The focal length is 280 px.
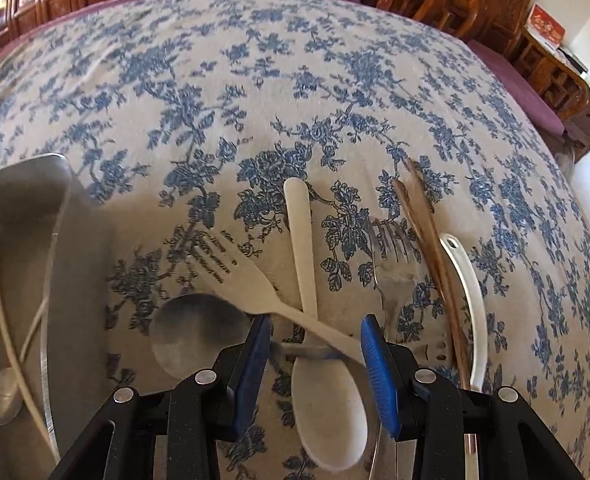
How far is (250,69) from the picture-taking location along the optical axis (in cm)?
22.6

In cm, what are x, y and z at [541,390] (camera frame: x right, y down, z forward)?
(19.0, 11.6, 13.4)

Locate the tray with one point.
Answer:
[17, 197]

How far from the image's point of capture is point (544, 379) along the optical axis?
0.453 ft

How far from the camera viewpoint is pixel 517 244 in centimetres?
18.7

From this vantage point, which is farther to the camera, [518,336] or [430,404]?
[518,336]

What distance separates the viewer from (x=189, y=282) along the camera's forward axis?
0.454 ft

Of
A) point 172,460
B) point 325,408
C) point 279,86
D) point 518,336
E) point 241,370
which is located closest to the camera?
point 172,460

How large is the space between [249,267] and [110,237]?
8.5 cm

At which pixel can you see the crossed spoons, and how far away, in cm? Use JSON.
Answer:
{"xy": [312, 307], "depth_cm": 14.1}

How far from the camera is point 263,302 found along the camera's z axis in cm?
13.7

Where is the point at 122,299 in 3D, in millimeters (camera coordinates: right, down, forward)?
(-92, 30, 128)

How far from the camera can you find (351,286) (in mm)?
151

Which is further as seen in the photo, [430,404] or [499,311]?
[499,311]

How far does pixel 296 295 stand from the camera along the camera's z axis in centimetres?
14.4

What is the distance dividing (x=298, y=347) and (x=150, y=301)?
0.079 metres

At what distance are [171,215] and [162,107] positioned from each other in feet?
0.342

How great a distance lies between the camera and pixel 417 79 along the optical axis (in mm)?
275

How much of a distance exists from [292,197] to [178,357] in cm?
10.7
